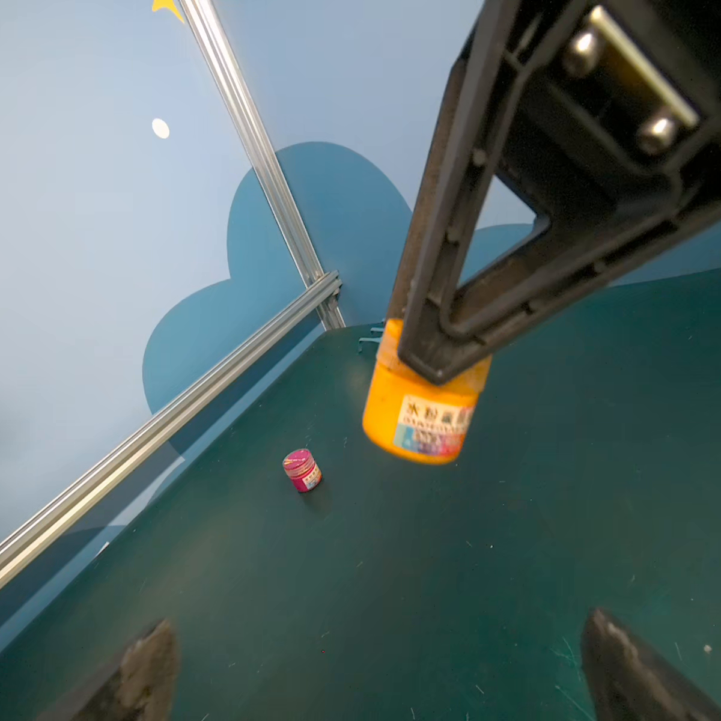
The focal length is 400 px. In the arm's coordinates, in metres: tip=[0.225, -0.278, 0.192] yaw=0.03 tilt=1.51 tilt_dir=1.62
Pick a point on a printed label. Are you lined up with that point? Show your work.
Printed label: at (432, 424)
Where the gripper would land if lowered vertically: below the picture
Offset right in the picture ≈ 0.026 m
Offset up in the picture ≈ 0.022 m
Picture right, in the arm's axes = (cos(yaw), sin(yaw)) = (cos(0.03), sin(0.03)) = (1.000, 0.030)
Picture up, in the arm's axes = (-sin(yaw), cos(yaw)) = (-0.030, 1.000)
Move = offset right × picture right + offset up × picture up = 0.026 × (1.000, 0.030) + 0.022 × (-0.030, 1.000) = (0.025, 0.023) m
Target = tip + move = (0.225, -0.278) + (0.025, 0.023) = (0.250, -0.255) m
Distance to move = √(0.025² + 0.023²) = 0.034 m
Lined up (within 0.02 m)? 0.034 ≥ 0.02, so no
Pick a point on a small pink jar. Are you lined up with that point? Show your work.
Small pink jar: at (302, 470)
Where the gripper would land if lowered vertically: below the picture
Offset right in the picture ≈ -0.139 m
Offset up in the picture ≈ 0.275 m
Picture right, in the arm's axes = (cos(yaw), sin(yaw)) = (cos(0.03), sin(0.03)) = (1.000, 0.030)
Picture up, in the arm's axes = (-sin(yaw), cos(yaw)) = (-0.030, 1.000)
Move = offset right × picture right + offset up × picture up = -0.139 × (1.000, 0.030) + 0.275 × (-0.030, 1.000) = (-0.147, 0.271) m
Target = tip + move = (0.225, -0.278) + (-0.147, 0.271) = (0.078, -0.007) m
Distance to move = √((-0.147)² + 0.271²) = 0.308 m
Lined up (within 0.02 m)? 0.308 ≥ 0.02, so no
